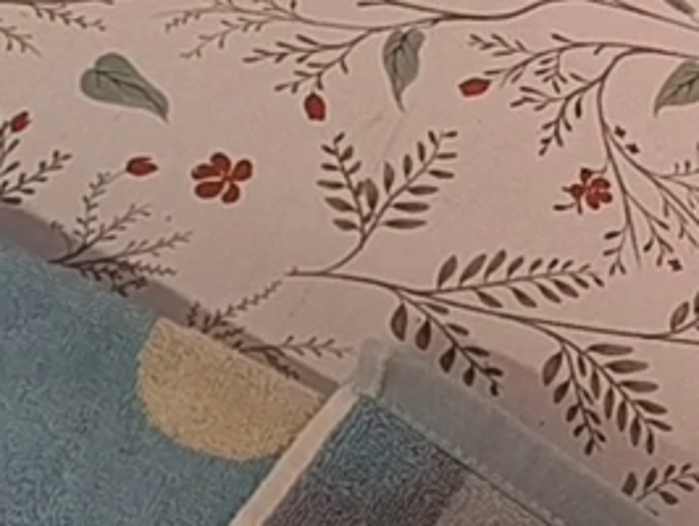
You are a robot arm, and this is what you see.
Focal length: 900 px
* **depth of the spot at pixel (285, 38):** 0.276m
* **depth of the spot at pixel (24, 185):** 0.244m
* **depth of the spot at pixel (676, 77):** 0.286m
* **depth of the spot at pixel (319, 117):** 0.263m
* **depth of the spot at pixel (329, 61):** 0.273m
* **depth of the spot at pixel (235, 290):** 0.235m
